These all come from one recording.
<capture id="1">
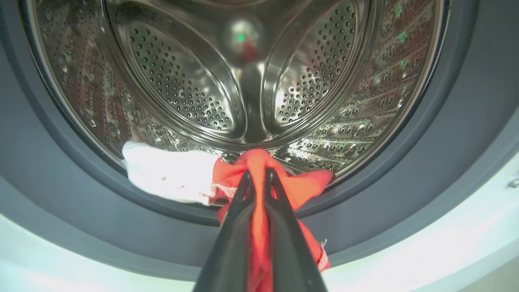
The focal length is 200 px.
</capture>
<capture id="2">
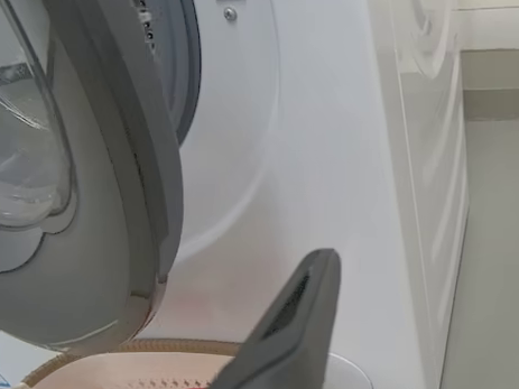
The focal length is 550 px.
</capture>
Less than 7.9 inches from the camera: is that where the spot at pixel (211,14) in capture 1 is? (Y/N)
N
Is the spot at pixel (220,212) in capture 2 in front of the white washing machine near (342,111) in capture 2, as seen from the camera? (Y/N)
N
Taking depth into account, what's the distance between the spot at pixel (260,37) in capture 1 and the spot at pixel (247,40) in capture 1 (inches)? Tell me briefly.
The distance is about 1.0 inches.
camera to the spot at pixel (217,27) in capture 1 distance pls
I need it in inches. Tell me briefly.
It's about 13.8 inches away.
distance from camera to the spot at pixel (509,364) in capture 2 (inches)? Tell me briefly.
That's 23.3 inches.
